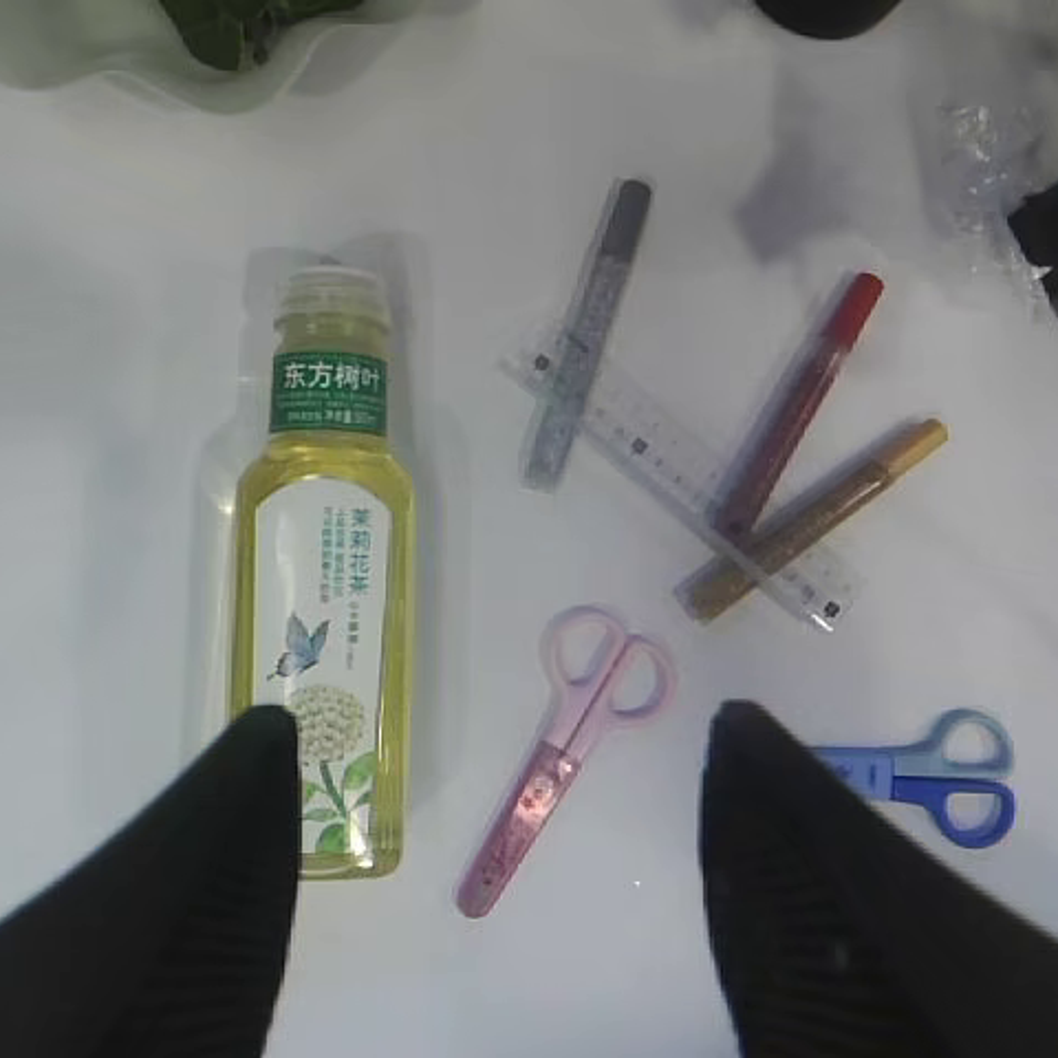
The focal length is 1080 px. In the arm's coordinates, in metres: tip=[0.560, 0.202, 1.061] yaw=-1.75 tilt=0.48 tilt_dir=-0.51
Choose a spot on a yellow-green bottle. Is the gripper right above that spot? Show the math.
Yellow-green bottle: pixel (322, 605)
Spot straight below the gripper: (370, 662)
Error right in the image ≈ -0.016 m
Error up in the image ≈ 0.019 m
Image right, in the arm's axes = (cos(yaw), sin(yaw)) = (cos(-1.75), sin(-1.75)) = (-0.178, -0.984)
Image up, in the arm's axes = (-sin(yaw), cos(yaw)) = (0.984, -0.178)
Move = error right × image right + error up × image up = -0.016 × (-0.178, -0.984) + 0.019 × (0.984, -0.178) = (0.022, 0.012) m
New position = tip + move = (0.560, 0.202) + (0.022, 0.012) = (0.582, 0.214) m
Distance to move = √(0.022² + 0.012²) = 0.025 m
Lined up (within 0.02 m)? 0.025 ≥ 0.02, so no
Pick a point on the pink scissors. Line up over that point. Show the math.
Pink scissors: pixel (587, 710)
Spot straight below the gripper: (370, 662)
Error right in the image ≈ 0.087 m
Error up in the image ≈ -0.023 m
Image right, in the arm's axes = (cos(yaw), sin(yaw)) = (cos(-1.75), sin(-1.75)) = (-0.178, -0.984)
Image up, in the arm's axes = (-sin(yaw), cos(yaw)) = (0.984, -0.178)
Move = error right × image right + error up × image up = 0.087 × (-0.178, -0.984) + (-0.023) × (0.984, -0.178) = (-0.038, -0.082) m
New position = tip + move = (0.560, 0.202) + (-0.038, -0.082) = (0.522, 0.120) m
Distance to move = √((-0.038)² + (-0.082)²) = 0.090 m
Already lined up (within 0.02 m)? 0.090 ≥ 0.02, so no
